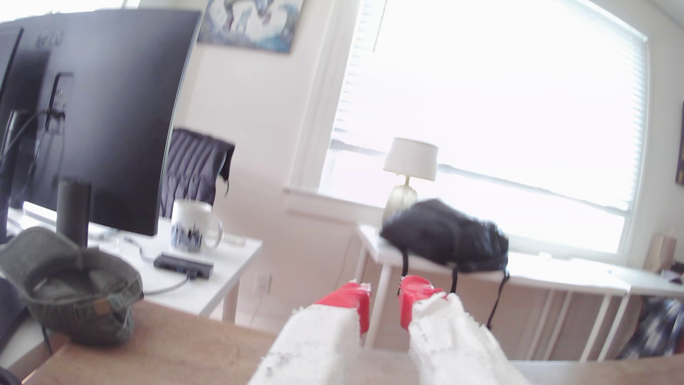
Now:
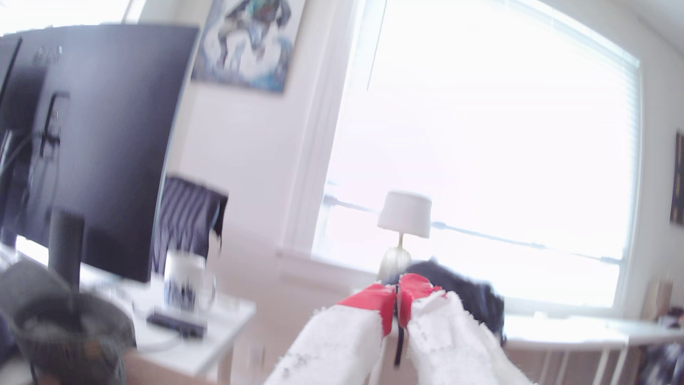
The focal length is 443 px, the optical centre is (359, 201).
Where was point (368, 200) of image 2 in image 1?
[376, 143]
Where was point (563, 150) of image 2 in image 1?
[570, 103]
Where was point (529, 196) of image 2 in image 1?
[535, 146]
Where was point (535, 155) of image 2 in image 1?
[542, 106]
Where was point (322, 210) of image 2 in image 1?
[329, 154]
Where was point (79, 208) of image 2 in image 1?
[86, 173]
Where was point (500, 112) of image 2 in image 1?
[508, 61]
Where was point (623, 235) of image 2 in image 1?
[628, 192]
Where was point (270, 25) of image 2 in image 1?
out of view
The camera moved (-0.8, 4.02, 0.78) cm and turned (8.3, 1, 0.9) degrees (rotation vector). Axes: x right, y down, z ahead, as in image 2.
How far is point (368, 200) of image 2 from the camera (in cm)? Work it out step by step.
Same point in image 1: (376, 143)
Lens distortion: small
With the camera's turn undone = (376, 143) rotated by (-8.3, -1, -0.9) degrees = (368, 207)
Parallax in y = 207 - 200 = 7 px, too small to triangulate
Estimated depth: about 238.8 cm
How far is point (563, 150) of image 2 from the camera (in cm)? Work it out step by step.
Same point in image 1: (570, 103)
Lens distortion: too large to triangulate
Estimated depth: about 253.3 cm
